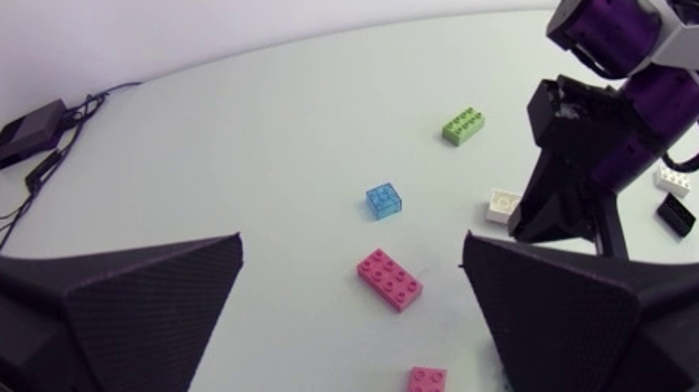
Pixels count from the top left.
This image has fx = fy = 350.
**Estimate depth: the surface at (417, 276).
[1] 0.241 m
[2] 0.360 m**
2

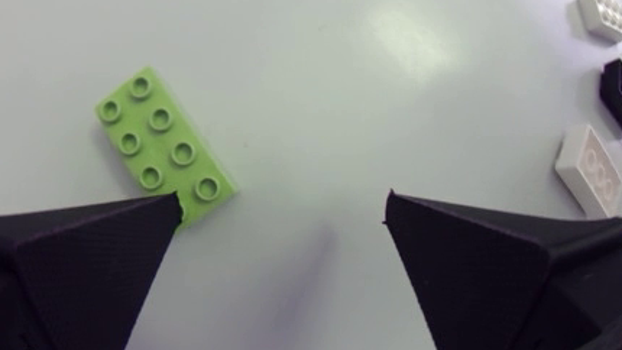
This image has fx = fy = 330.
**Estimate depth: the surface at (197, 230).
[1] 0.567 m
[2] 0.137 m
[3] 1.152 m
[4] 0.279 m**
2

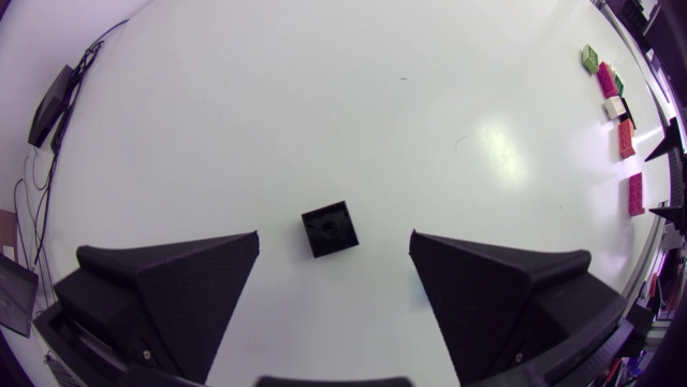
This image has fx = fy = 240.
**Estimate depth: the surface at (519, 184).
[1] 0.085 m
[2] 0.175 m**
2

